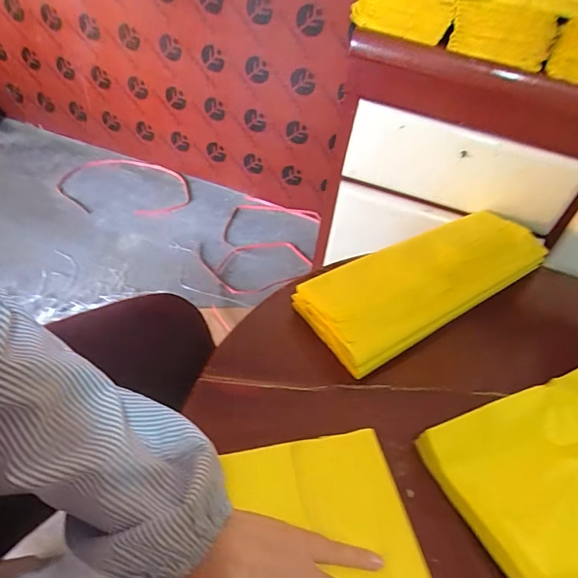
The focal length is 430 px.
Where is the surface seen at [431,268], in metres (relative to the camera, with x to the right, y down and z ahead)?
(0.172, -0.025, 0.525)

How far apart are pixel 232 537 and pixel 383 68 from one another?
22.90 inches

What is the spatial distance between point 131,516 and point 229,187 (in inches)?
52.49

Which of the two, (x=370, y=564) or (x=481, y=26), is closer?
(x=370, y=564)

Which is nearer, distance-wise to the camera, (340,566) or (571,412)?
(340,566)

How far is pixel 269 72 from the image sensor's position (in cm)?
120.5

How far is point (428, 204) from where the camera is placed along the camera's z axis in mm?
698

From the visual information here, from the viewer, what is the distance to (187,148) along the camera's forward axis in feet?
4.944

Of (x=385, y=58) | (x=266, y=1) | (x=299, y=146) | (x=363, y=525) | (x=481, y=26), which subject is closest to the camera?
(x=363, y=525)

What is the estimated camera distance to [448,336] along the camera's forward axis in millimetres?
539

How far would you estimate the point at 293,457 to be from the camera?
39.8 cm

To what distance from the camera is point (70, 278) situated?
1.210m

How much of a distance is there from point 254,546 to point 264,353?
19.7 centimetres

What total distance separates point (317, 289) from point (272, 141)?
1.002m

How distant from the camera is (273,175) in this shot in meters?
1.446

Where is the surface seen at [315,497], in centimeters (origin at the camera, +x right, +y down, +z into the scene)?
(2.3, 18.4, 38.2)

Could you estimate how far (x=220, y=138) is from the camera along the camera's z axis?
4.698 ft

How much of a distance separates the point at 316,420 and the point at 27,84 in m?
1.684

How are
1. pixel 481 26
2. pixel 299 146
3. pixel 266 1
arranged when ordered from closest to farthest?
pixel 481 26 < pixel 266 1 < pixel 299 146

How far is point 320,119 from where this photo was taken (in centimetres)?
123.4

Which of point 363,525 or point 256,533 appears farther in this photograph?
point 363,525

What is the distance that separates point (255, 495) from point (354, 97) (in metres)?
0.571

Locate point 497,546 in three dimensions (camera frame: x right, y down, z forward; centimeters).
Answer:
(17.2, 21.3, 35.8)
